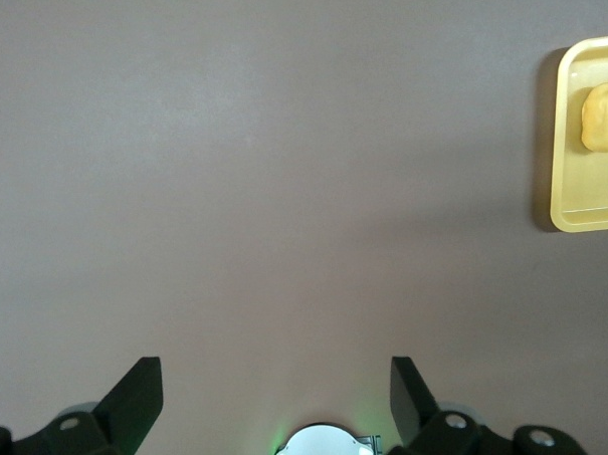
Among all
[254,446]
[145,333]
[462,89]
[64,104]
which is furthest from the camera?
[254,446]

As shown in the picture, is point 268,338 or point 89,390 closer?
point 268,338

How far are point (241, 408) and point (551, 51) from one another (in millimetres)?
753

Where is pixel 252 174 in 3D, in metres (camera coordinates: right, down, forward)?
(-0.079, -0.082, 0.602)

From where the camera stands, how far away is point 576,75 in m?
0.541

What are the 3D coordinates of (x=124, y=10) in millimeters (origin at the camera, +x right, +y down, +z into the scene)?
(-257, -309, 555)

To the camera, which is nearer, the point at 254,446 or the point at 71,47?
the point at 71,47

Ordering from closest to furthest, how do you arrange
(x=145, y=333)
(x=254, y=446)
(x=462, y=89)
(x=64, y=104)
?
(x=462, y=89)
(x=64, y=104)
(x=145, y=333)
(x=254, y=446)

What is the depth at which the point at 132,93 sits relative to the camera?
1.912 feet

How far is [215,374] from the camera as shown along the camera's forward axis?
695 mm

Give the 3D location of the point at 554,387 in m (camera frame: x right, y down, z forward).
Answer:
(0.429, 0.274, 0.659)

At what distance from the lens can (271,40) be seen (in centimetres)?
55.3

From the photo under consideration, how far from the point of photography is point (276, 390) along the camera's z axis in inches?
27.39

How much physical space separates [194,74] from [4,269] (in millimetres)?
478

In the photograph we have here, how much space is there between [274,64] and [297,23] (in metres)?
0.063

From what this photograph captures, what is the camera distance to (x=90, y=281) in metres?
0.665

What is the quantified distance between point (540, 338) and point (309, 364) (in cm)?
38.9

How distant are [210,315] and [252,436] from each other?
0.846 feet

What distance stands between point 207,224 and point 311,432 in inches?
16.59

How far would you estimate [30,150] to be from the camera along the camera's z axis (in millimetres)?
613

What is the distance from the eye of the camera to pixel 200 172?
1.987 ft

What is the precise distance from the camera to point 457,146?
573 mm

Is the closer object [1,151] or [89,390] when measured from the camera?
[1,151]
